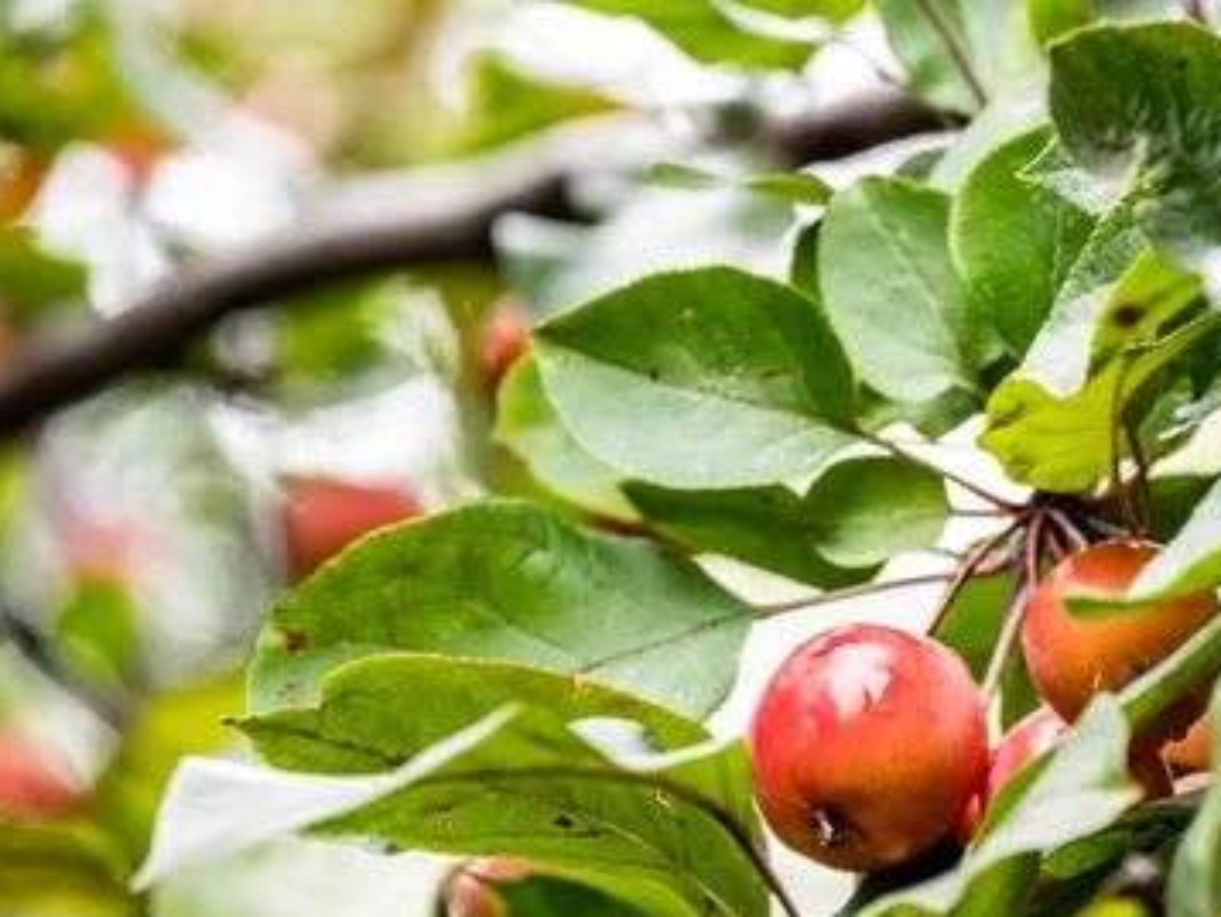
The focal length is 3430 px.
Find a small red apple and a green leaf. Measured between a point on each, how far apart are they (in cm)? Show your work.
Small red apple: pixel (867, 747), depth ≈ 42.0 cm
Green leaf: pixel (490, 781), depth ≈ 37.8 cm
Difference across the image ≈ 4.0 cm
Depth difference = 42.0 − 37.8 = 4.2 cm
Distance = √(difference across the image² + depth difference²) = √(4.0² + 4.2²) = 5.8 cm
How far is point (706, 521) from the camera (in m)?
0.48
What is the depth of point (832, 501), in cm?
47.2
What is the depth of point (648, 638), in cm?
46.6
